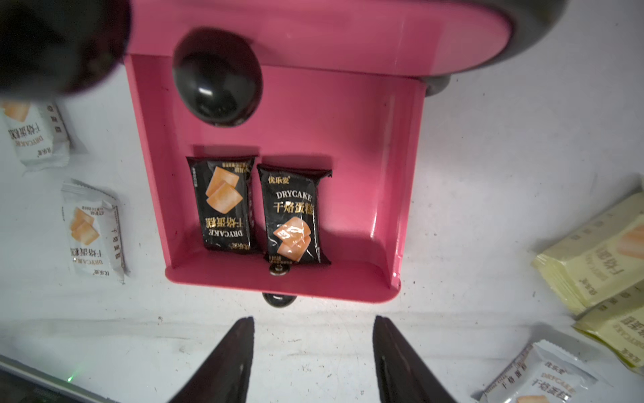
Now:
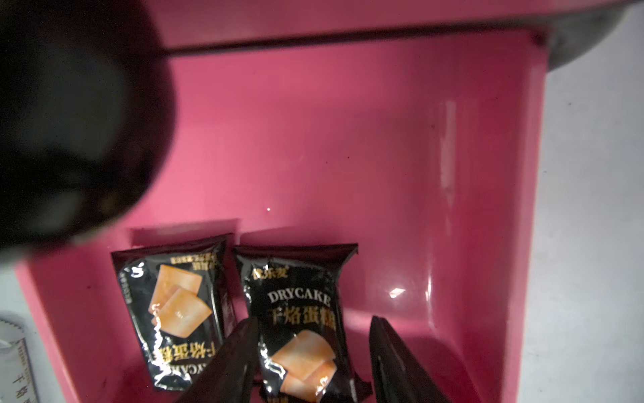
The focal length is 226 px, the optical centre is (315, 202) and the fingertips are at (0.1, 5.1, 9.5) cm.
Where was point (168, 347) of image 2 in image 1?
[214, 218]
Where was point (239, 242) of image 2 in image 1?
[261, 162]
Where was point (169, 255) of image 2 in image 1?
[221, 161]
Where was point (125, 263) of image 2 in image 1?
[195, 163]
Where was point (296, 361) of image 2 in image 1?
[287, 234]
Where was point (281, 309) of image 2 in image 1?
[283, 203]
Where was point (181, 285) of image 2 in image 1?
[226, 180]
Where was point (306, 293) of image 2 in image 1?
[298, 194]
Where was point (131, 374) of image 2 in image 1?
[191, 229]
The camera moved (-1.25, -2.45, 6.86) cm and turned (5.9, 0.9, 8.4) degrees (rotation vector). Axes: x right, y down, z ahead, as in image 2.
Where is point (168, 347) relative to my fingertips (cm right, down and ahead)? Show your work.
Same point in image 1: (214, 218)
Lens distortion: small, but non-square pixels can throw off triangulation
Estimated depth ≈ 10.4 cm
Right of the camera ≈ -6.8 cm
Down from the camera ≈ 6.3 cm
From the fingertips = (right, down, depth) - fingertips = (-6.8, 6.3, 10.4) - (0.1, 5.1, 9.5) = (-6.9, 1.2, 0.9) cm
Between the fingers? no
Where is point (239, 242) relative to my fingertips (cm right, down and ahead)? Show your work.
Same point in image 1: (261, 162)
Lens distortion: small, but non-square pixels can throw off triangulation
Estimated depth ≈ 11.4 cm
Right of the camera = (x - centre x) * depth / focal length = (239 - 315) * 11.4 / 226 = -3.8 cm
Down from the camera = (y - centre y) * depth / focal length = (242 - 202) * 11.4 / 226 = 2.0 cm
From the fingertips = (right, down, depth) - fingertips = (-3.8, 2.0, 11.4) - (0.1, 5.1, 9.5) = (-3.9, -3.1, 1.9) cm
Between the fingers? no
